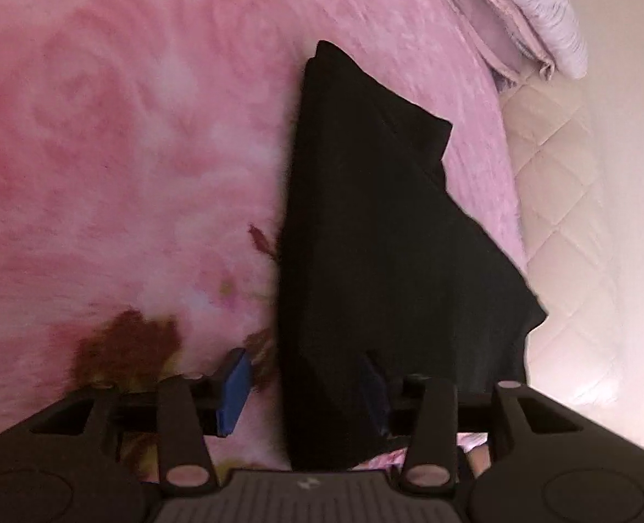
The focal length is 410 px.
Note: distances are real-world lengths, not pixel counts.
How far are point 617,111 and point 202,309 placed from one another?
1313 mm

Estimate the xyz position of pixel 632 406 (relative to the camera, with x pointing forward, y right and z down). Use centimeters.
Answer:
(81.6, 82.7, 38.1)

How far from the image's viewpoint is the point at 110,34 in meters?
0.125

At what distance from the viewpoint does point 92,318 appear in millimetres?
116

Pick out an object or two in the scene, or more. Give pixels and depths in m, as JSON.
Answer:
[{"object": "black folded garment", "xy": [371, 217], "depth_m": 0.234}, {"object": "pink flowered blanket", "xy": [69, 129], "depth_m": 0.113}]

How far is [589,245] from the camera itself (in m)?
0.833

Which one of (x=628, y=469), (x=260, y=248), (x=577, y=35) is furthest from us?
(x=577, y=35)

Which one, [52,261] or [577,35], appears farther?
[577,35]

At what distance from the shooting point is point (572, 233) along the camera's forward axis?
2.774 ft

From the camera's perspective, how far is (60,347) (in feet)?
0.347

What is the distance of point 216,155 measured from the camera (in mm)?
170

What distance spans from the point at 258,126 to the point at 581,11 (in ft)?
4.857

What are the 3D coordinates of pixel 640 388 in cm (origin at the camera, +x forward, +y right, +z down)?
(81.5, 84.5, 33.1)

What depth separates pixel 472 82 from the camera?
71.8 cm

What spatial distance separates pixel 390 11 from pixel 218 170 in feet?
1.159

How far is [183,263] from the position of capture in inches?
5.93

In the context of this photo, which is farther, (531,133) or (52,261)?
(531,133)

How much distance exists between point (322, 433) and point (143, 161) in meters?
0.139
